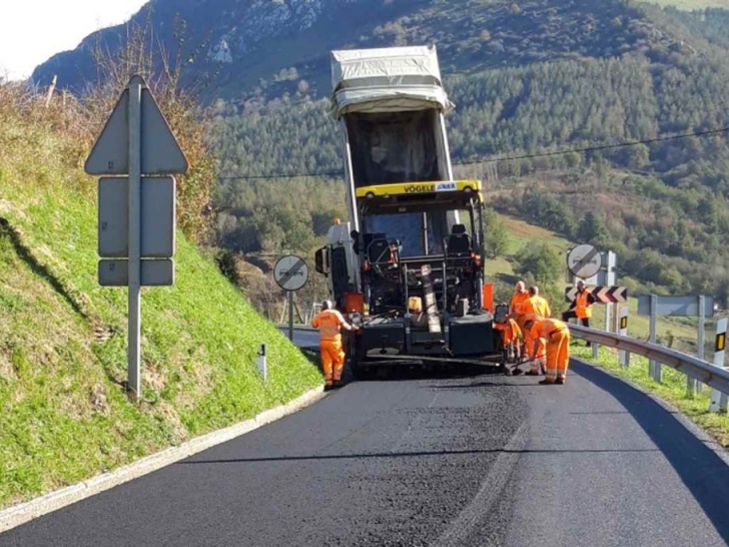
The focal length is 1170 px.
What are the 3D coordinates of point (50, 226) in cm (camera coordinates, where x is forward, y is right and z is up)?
(1247, -334, 50)

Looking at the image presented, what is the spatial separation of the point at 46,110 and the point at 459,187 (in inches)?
251

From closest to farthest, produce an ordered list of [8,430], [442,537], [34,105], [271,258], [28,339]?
1. [442,537]
2. [8,430]
3. [28,339]
4. [34,105]
5. [271,258]

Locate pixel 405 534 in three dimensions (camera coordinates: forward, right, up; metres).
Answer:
(6.51, 0.22, -1.45)

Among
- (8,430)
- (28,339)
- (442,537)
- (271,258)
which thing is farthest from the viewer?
(271,258)

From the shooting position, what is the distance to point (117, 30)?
91.0 feet

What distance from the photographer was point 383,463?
895 centimetres

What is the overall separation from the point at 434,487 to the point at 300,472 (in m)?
1.12

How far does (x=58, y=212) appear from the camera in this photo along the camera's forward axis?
13.2 meters

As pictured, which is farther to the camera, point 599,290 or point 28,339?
point 599,290

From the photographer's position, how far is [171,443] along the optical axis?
9.44 metres

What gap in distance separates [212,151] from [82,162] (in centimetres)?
764

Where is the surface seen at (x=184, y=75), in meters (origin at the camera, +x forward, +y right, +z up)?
(23.13, -3.54, 3.90)

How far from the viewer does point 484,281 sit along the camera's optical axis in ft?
62.7

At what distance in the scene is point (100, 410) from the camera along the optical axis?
9.04 m

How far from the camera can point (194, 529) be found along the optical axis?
6626mm

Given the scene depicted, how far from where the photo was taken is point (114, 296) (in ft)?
38.8

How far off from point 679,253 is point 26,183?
71.6 m

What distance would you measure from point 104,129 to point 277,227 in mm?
53620

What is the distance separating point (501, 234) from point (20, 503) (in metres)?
50.5

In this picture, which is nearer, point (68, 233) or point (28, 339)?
point (28, 339)

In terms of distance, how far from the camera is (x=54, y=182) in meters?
13.8

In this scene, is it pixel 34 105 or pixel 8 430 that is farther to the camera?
pixel 34 105
